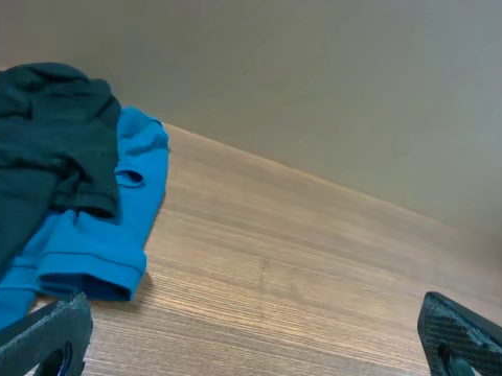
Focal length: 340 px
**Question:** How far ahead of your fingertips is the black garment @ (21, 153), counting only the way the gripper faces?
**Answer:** approximately 23.0 centimeters

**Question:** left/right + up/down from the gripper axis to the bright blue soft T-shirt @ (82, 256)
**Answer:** 13.8 centimeters left, 9.3 centimeters down

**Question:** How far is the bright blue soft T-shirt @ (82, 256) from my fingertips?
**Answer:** approximately 21.9 centimeters

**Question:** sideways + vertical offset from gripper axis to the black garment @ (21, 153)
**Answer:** 22.4 centimeters left, 3.8 centimeters down

